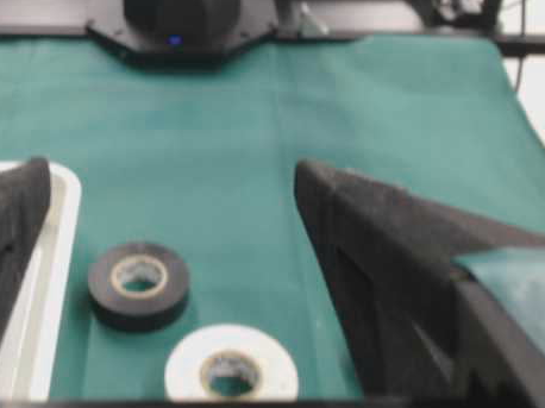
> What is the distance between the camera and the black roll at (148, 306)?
479 mm.
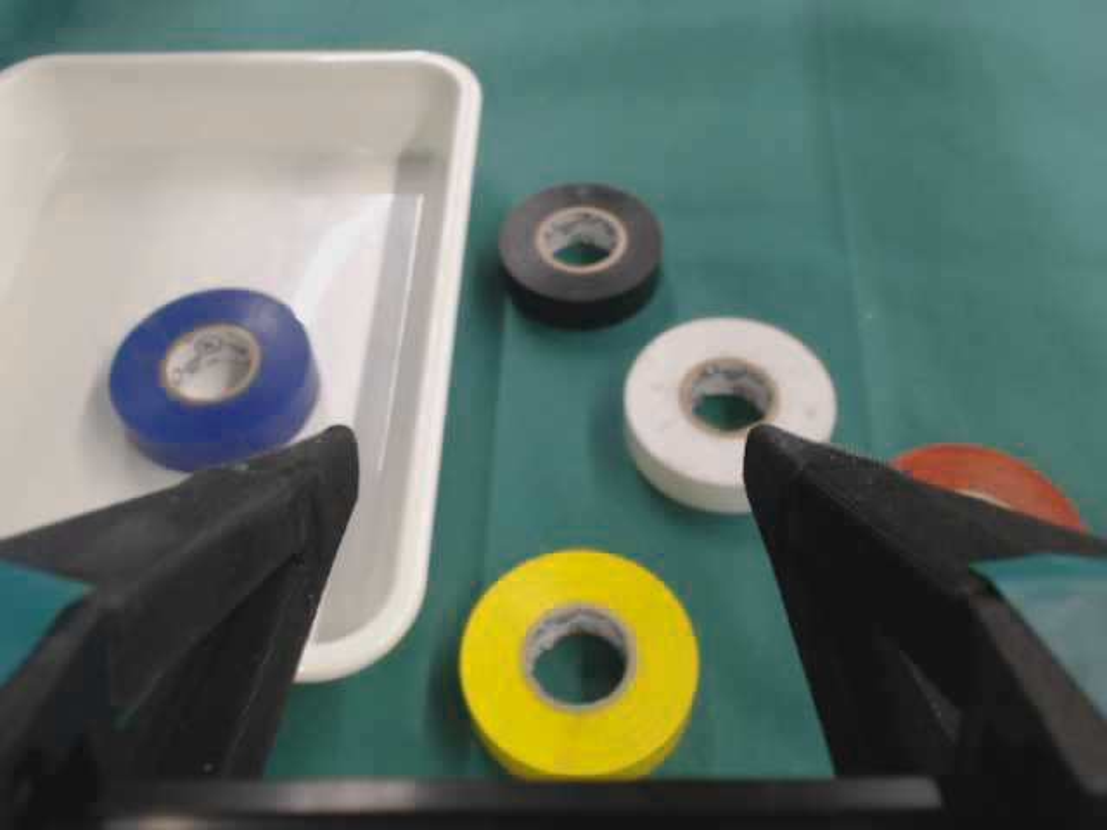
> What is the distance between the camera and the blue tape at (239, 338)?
419 mm.
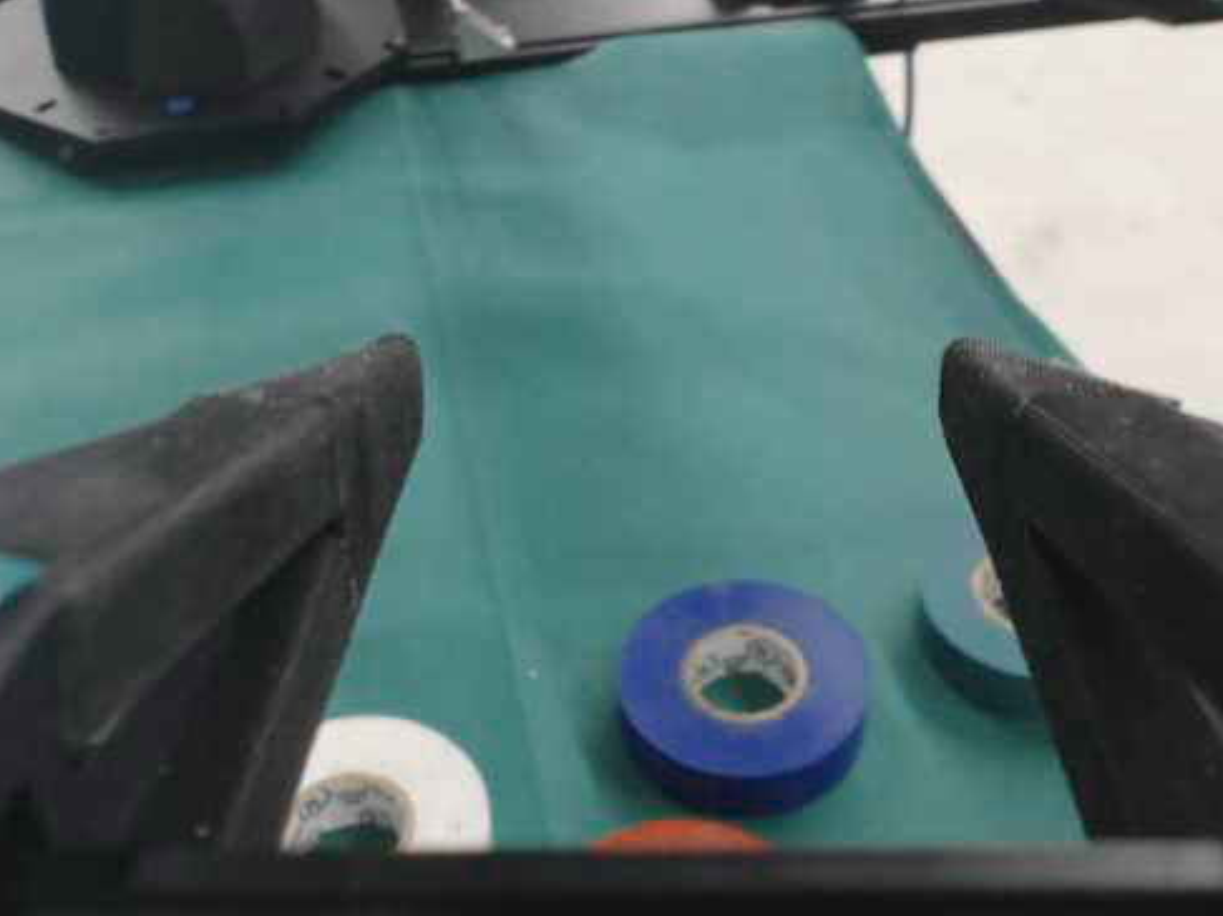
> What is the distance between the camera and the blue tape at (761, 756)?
449 mm.
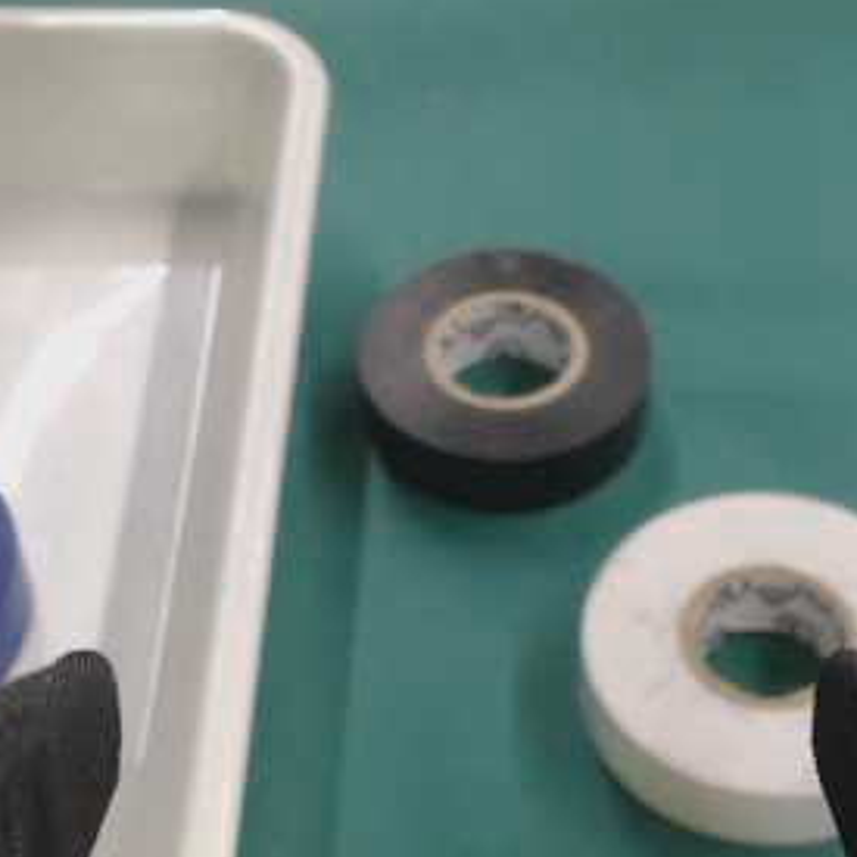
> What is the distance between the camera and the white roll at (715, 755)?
385 mm.
